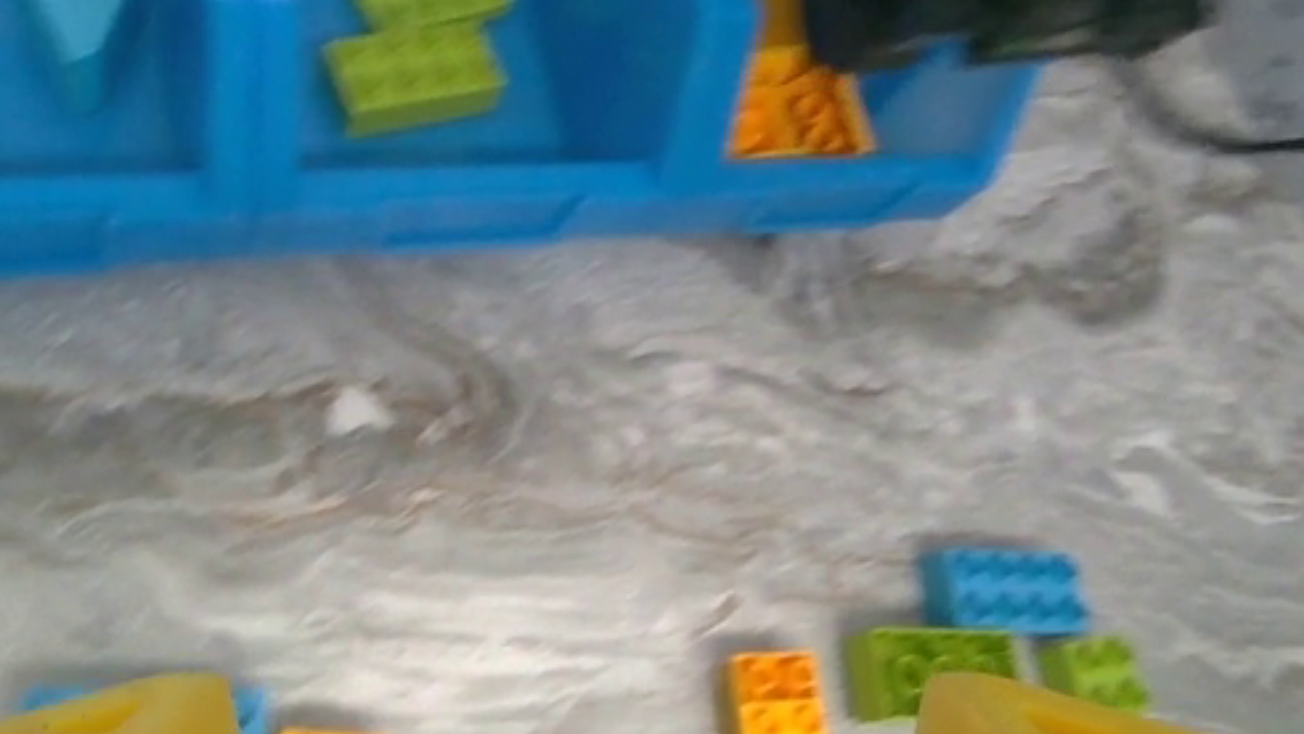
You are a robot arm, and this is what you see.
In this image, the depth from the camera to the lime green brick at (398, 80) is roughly 38.9 centimeters.
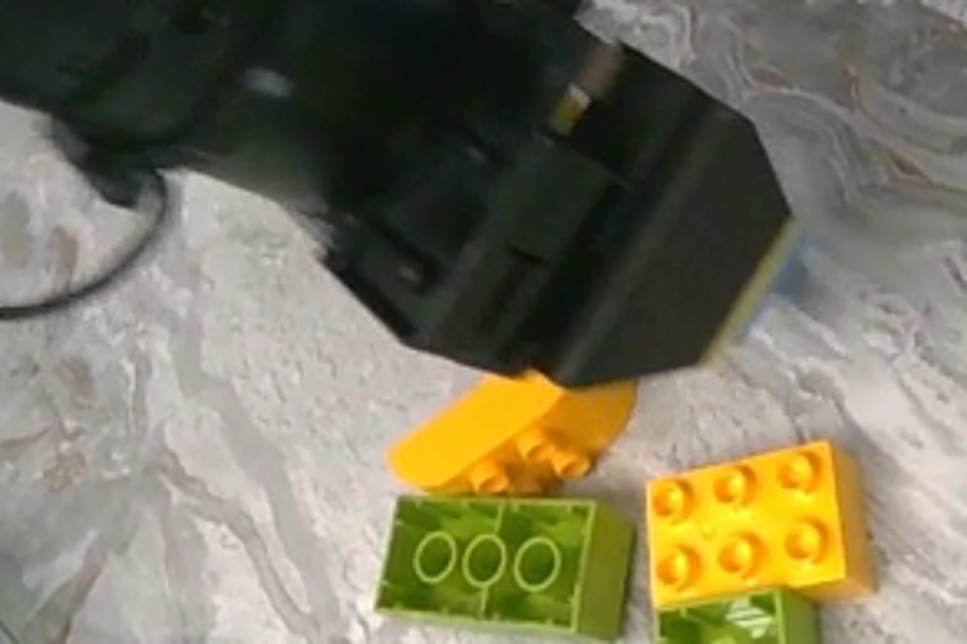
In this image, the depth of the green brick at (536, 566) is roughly 32.2 centimeters.
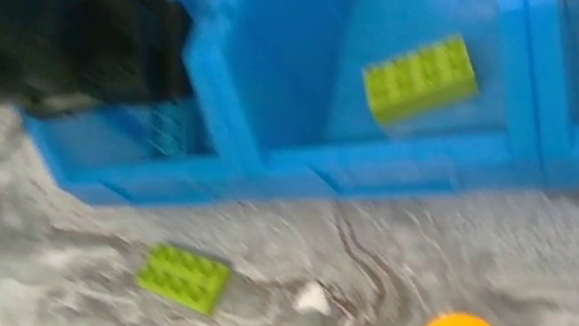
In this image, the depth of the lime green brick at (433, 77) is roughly 32.2 centimeters.
